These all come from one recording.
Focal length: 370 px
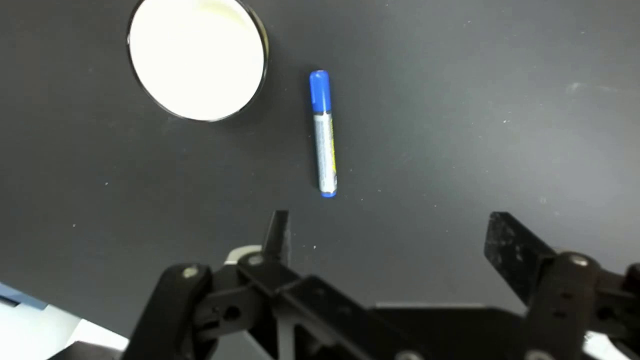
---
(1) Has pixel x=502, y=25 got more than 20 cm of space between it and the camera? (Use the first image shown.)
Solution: yes
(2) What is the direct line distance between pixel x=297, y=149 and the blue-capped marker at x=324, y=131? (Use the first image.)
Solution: 4.5 cm
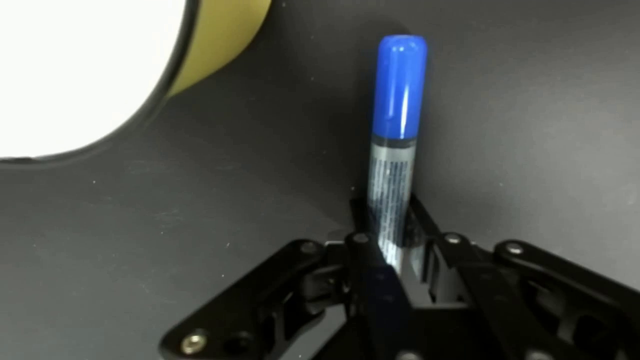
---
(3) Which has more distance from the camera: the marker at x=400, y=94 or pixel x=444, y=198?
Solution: pixel x=444, y=198
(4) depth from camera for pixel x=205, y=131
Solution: 16.5 cm
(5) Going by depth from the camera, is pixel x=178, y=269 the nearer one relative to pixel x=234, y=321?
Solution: no
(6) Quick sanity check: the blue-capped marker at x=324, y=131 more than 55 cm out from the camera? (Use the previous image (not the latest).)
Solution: no
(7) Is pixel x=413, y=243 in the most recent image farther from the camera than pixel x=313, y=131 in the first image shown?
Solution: no
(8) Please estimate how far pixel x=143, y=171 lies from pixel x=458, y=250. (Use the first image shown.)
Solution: 36.8 cm
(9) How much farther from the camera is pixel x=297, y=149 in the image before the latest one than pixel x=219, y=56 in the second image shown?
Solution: 27.4 cm
